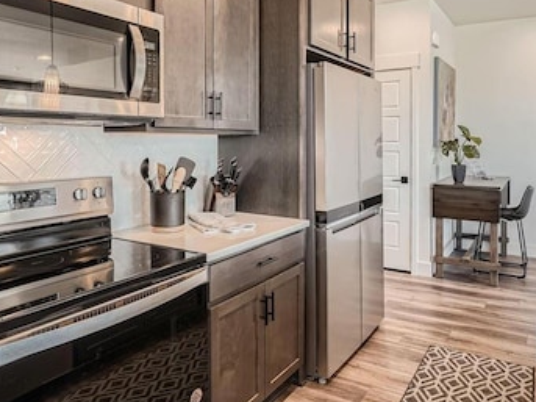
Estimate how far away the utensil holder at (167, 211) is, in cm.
206.8
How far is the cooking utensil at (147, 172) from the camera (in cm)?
211.3
